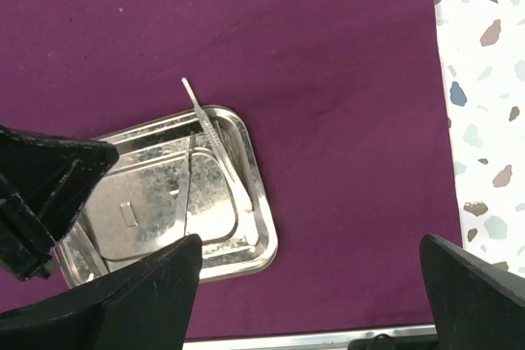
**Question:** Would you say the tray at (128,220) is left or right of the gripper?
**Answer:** Relative to the gripper, the tray at (128,220) is on the left.

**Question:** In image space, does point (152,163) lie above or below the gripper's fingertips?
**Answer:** Point (152,163) appears above the gripper's fingertips in the photo.

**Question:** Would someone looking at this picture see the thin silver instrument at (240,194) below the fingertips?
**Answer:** No.

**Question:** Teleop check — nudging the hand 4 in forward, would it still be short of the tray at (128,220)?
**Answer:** Yes.

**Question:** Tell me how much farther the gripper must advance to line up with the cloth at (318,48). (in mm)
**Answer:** The axial distance from the jaws to the cloth at (318,48) is 228 mm.

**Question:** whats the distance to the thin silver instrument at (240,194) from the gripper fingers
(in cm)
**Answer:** The separation between the fingertips and the thin silver instrument at (240,194) measures 22.9 cm.

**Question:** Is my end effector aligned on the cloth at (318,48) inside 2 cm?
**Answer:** No.

